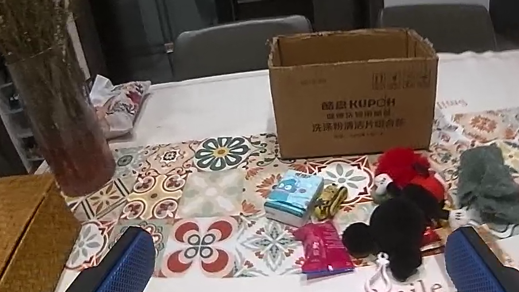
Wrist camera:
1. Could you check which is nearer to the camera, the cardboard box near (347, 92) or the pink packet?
the pink packet
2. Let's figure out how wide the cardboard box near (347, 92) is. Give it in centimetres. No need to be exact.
23 centimeters
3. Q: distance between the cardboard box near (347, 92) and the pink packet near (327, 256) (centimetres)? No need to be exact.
22 centimeters
